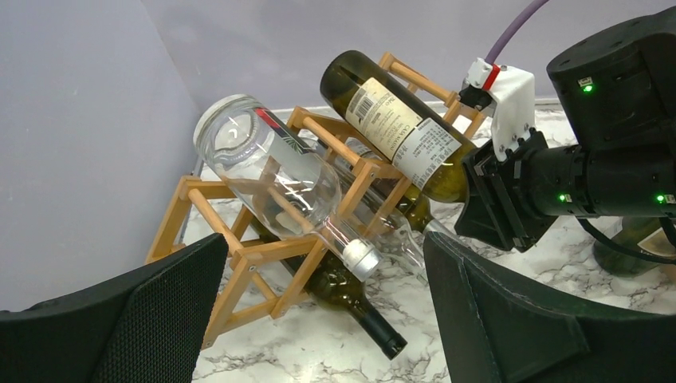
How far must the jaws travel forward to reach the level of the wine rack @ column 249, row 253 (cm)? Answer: 8
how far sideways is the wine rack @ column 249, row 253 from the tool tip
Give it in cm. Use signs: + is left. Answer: 7
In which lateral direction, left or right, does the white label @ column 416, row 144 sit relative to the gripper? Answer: right
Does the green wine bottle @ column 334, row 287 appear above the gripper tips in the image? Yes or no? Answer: No
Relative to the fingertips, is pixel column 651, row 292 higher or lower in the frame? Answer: Lower
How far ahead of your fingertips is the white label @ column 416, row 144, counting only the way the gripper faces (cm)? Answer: 19
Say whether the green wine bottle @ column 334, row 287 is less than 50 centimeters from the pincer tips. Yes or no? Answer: Yes
